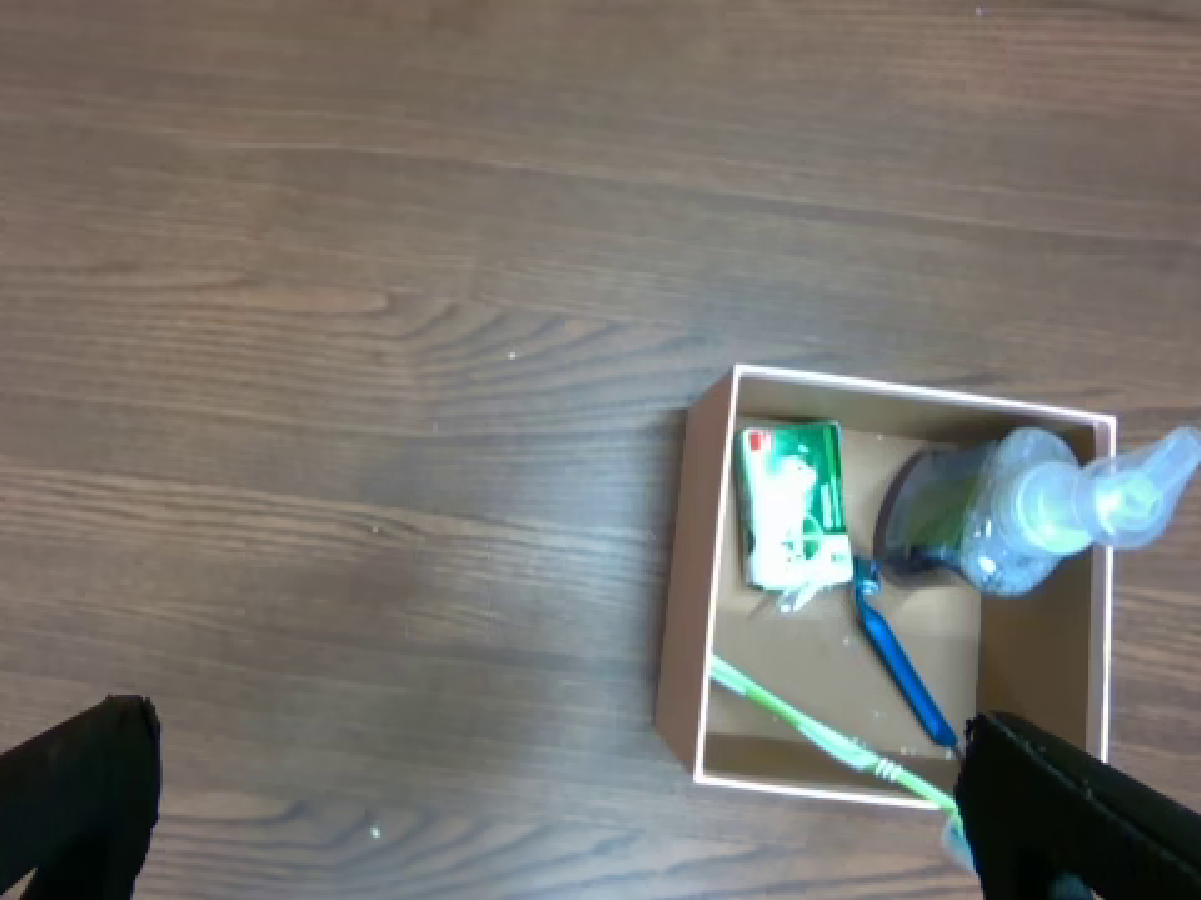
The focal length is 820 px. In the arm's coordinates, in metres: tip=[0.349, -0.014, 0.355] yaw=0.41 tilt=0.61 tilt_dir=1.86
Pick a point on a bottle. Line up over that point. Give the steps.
Bottle: pixel (997, 508)
Where the gripper would land: (512, 609)
Offset right in the image ≈ 0.214 m
Offset up in the image ≈ 0.051 m
Image right, in the arm's axes = (cos(yaw), sin(yaw)) = (cos(0.41), sin(0.41)) = (0.917, 0.399)
Image up, in the arm's axes = (-sin(yaw), cos(yaw)) = (-0.399, 0.917)
Move = offset right * image right + offset up * image up = 0.214 * (0.917, 0.399) + 0.051 * (-0.399, 0.917) = (0.176, 0.132) m
Target = tip + move = (0.349, -0.014) + (0.176, 0.132) = (0.525, 0.118) m
Length of the move = sqrt(0.176^2 + 0.132^2) = 0.220 m
Lined up already (within 0.02 m)? 0.220 >= 0.02, so no
